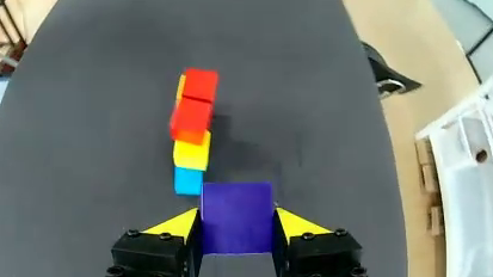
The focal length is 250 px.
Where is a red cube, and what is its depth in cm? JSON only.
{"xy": [192, 114], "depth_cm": 20.6}
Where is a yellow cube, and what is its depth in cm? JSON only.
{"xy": [189, 155], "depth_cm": 23.1}
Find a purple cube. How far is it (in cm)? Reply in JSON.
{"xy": [236, 209], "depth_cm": 11.6}
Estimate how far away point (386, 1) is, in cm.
229.2
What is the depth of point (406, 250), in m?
0.296
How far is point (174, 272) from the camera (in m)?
0.077
